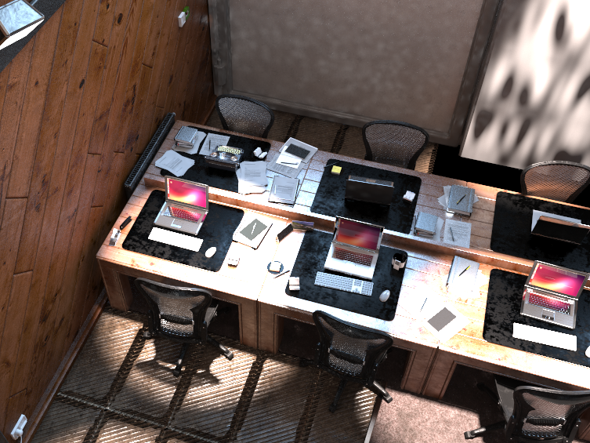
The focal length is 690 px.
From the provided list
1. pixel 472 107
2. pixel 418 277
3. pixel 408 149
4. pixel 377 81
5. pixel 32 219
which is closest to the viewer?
pixel 32 219

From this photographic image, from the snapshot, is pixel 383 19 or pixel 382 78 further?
pixel 382 78

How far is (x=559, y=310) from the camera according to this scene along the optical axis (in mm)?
5298

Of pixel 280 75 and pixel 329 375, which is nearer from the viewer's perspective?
pixel 329 375

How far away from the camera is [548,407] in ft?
15.6

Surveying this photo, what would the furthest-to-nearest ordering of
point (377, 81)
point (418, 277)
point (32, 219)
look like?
1. point (377, 81)
2. point (418, 277)
3. point (32, 219)

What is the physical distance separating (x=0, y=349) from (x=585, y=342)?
413cm

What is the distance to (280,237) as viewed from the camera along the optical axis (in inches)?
222

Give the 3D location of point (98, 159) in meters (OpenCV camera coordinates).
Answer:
(-1.55, -0.49, 5.40)

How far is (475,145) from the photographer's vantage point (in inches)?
280

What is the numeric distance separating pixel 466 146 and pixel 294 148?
1.92 m

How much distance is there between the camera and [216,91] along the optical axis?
7.81 m

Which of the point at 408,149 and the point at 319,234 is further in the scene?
the point at 408,149

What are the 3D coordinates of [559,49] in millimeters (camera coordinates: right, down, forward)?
(2267, -1479, 6089)

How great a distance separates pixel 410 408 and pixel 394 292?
97 centimetres

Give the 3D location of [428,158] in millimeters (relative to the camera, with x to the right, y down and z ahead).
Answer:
(1410, -662, 7420)

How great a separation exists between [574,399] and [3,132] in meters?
3.94

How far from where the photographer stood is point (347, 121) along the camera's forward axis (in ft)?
25.2

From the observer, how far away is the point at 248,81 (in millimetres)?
7726

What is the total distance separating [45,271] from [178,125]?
7.02 feet

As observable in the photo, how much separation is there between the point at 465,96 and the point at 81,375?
4493 mm

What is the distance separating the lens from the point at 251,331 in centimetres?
567

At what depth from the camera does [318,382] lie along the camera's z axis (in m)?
5.68
